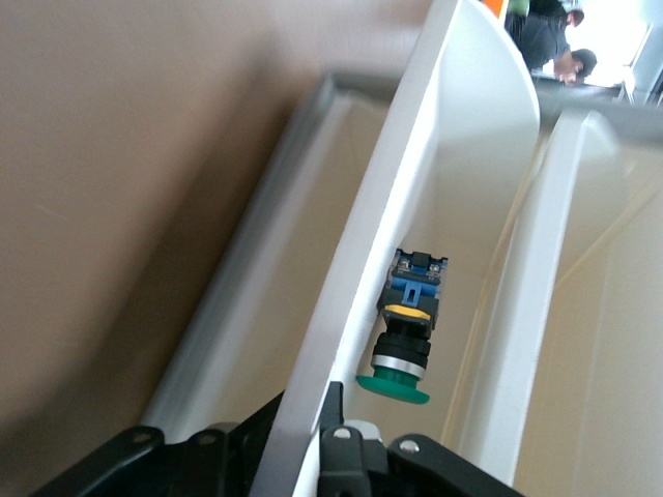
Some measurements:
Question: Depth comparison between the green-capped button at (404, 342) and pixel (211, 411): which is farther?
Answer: Measured from the camera, the farther of the green-capped button at (404, 342) and pixel (211, 411) is pixel (211, 411).

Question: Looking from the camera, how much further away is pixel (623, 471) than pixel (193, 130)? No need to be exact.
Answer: In this image, pixel (623, 471) is behind pixel (193, 130) by roughly 36 mm.

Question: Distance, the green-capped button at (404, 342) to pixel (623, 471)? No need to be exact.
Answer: From the green-capped button at (404, 342) to pixel (623, 471) it is 144 mm.

